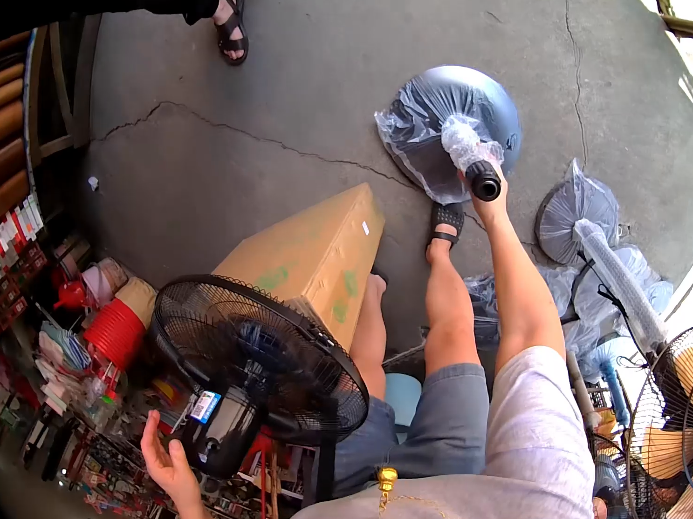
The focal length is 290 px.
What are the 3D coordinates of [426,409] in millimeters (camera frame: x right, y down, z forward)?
(151, 291, 483)

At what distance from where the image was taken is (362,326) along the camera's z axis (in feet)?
2.667

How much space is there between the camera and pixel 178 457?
9.60 inches

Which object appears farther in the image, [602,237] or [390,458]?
[602,237]

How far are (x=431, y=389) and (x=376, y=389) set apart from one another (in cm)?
19.9

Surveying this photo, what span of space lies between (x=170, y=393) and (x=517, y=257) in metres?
2.765

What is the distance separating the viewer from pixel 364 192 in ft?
2.633

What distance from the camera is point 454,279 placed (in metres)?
0.712

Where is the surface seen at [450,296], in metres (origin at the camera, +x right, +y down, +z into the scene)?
(0.250, 0.088, 0.657)

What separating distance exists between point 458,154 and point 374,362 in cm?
55.4

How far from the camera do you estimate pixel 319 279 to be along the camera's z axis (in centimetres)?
46.1

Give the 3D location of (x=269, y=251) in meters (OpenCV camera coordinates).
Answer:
(-0.194, -0.021, 0.704)

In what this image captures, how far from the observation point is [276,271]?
57.1 centimetres

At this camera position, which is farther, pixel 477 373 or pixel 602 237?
pixel 602 237

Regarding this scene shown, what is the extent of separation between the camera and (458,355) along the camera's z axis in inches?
19.86

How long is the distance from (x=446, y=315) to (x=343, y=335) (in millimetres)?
268

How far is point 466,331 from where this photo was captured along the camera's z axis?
21.80 inches

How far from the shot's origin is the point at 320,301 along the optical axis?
1.451 feet

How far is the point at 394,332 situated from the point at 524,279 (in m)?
0.995

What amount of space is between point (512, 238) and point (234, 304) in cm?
42.7
